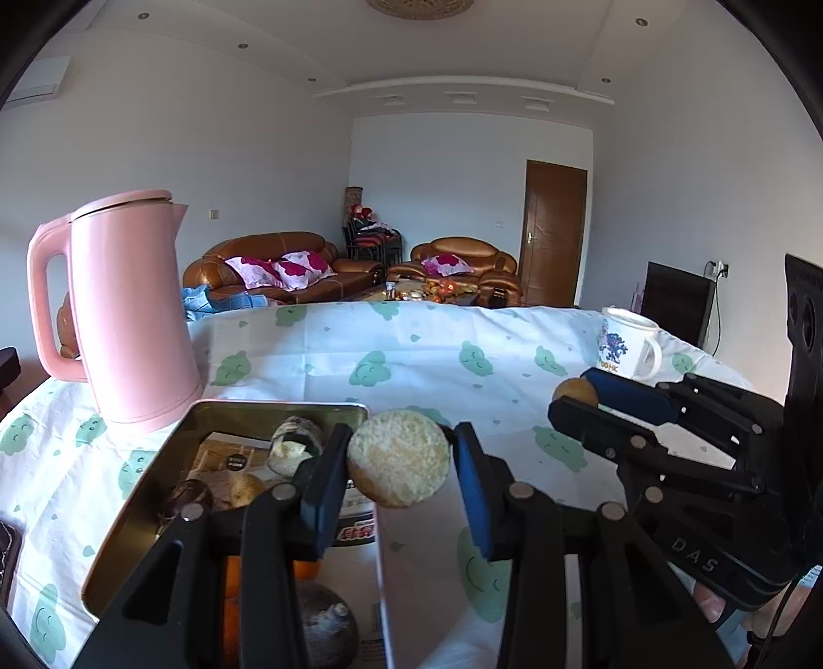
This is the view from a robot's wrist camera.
Sweeping your eyes across from the right edge, would the white printed mug be seen after or before the midpoint?
A. after B. before

B. before

In a NumPy image array indexed as img[row, col] with row 0 at the top, is the row index of the white printed mug smaller than that of the pale round fruit at [398, 451]?
A. yes B. no

A. yes

If the arm carries something sideways from the pale round fruit at [398, 451] to the tall pink kettle, which direction does it move across the picture, right or left?
A. right B. left

B. left

Which of the tall pink kettle or the white printed mug would a ball rolled straight from the camera at constant speed hit first, if aimed at each in turn?
A. the tall pink kettle B. the white printed mug

A. the tall pink kettle

If the white printed mug and the pale round fruit at [398, 451] were packed into a tray keeping their left-to-right order from the photo, which end would the pale round fruit at [398, 451] go in, right or left?
A. right B. left

B. left

